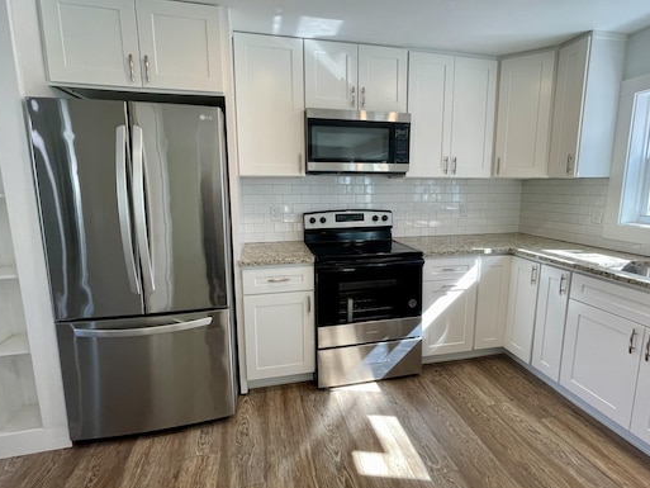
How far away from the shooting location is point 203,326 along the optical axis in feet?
6.48

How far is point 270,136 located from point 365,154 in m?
0.69

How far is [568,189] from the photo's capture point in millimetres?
2640

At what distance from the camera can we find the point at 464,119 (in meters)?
2.61

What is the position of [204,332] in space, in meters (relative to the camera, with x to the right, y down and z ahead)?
(-0.68, 0.50, 1.99)

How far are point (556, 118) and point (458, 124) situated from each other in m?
0.70

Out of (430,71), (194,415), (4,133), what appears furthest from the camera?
(430,71)

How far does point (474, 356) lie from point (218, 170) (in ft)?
8.00

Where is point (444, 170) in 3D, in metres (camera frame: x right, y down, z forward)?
(0.97, -0.60, 2.65)

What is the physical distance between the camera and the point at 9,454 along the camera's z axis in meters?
1.93

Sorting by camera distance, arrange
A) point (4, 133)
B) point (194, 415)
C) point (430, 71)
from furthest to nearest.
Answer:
1. point (430, 71)
2. point (194, 415)
3. point (4, 133)

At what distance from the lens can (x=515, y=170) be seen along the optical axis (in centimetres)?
262

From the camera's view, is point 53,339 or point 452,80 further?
point 452,80

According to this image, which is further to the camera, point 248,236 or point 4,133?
point 248,236

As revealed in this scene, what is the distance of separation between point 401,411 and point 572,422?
1.02 m

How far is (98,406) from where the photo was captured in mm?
1951

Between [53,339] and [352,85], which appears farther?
[352,85]

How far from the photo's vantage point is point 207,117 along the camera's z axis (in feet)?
5.86

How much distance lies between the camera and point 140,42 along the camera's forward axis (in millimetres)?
1861

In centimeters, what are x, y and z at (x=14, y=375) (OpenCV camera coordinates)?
(-176, 75, 207)

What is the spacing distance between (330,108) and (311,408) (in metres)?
2.03

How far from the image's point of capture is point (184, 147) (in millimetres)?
1788

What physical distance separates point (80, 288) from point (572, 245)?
10.8ft
